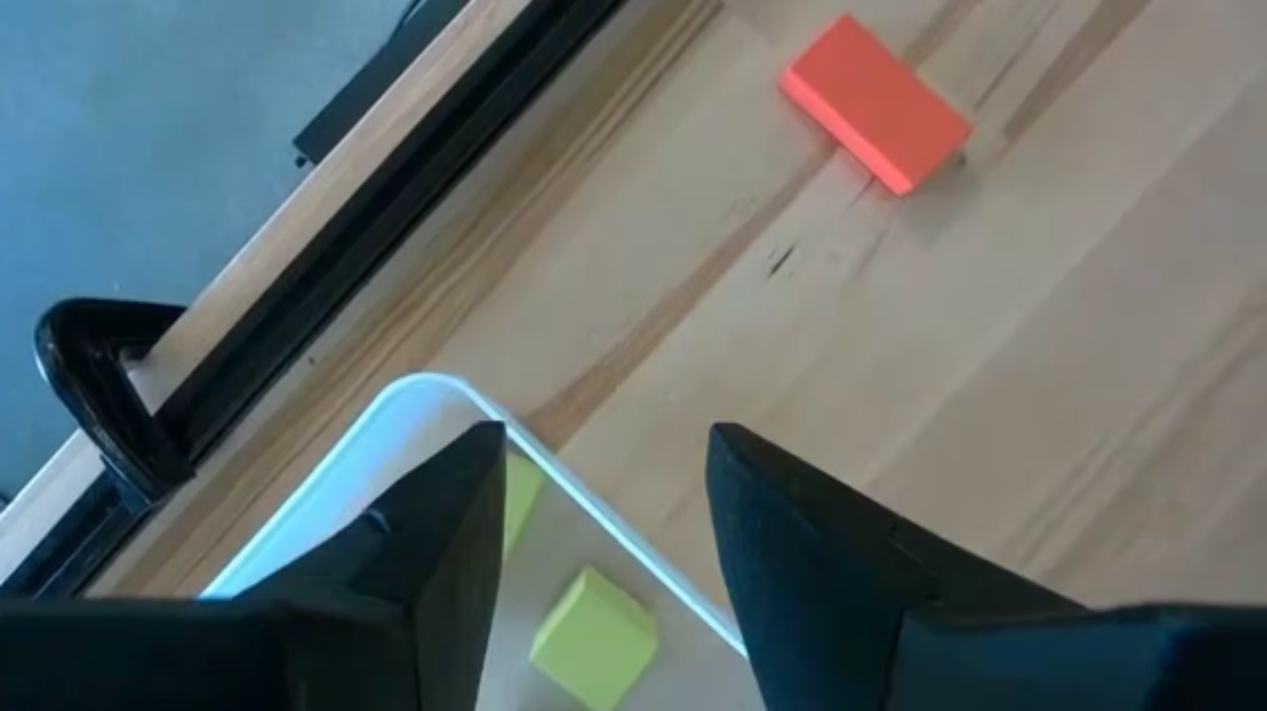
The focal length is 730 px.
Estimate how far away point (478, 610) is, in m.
0.080
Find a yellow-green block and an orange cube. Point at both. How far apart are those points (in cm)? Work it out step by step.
Yellow-green block: at (595, 644), depth ~ 23.2 cm
Orange cube: at (858, 91), depth ~ 25.1 cm
Difference in the image plane ~ 20.5 cm
Depth difference = 25.1 - 23.2 = 1.9 cm
Total distance = sqrt(difference in the image plane**2 + depth difference**2) = sqrt(20.5**2 + 1.9**2) = 20.6 cm
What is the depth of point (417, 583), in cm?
6.1
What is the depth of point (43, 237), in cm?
121.0
